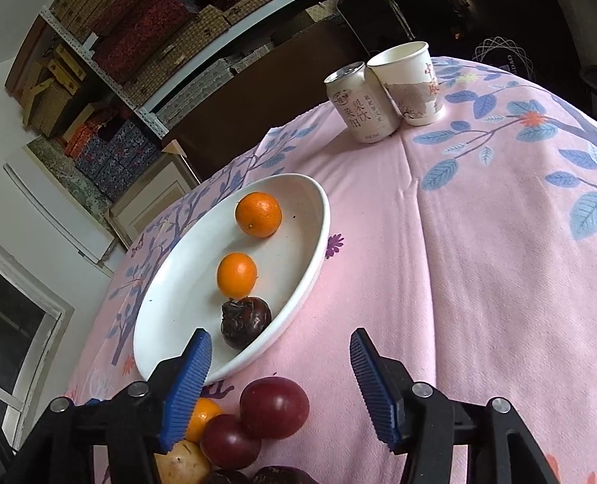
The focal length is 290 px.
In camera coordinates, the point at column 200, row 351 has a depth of 9.9 cm.
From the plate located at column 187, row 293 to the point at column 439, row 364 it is 28.2 cm.
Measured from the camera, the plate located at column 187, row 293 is 31.9 cm away.
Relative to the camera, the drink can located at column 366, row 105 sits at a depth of 28.4 cm.
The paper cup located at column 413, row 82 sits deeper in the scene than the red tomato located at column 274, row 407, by 10.7 cm.
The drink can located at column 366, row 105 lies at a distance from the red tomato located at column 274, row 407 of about 29.4 cm.
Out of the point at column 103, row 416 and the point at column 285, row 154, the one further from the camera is the point at column 285, row 154.
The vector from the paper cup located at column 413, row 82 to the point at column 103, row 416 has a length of 33.1 cm.
